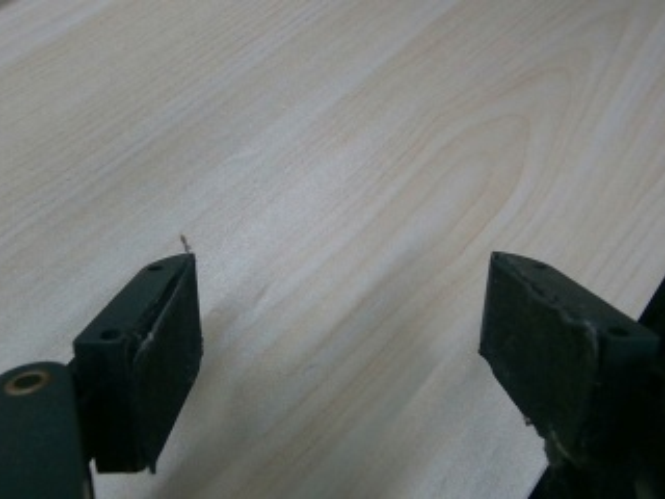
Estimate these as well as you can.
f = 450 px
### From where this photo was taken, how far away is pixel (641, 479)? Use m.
0.064 m

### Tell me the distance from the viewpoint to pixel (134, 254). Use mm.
118 mm

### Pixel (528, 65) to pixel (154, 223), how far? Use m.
0.142 m

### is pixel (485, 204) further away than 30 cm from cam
No

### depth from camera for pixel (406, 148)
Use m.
0.146 m

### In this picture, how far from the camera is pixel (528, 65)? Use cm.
16.8 cm

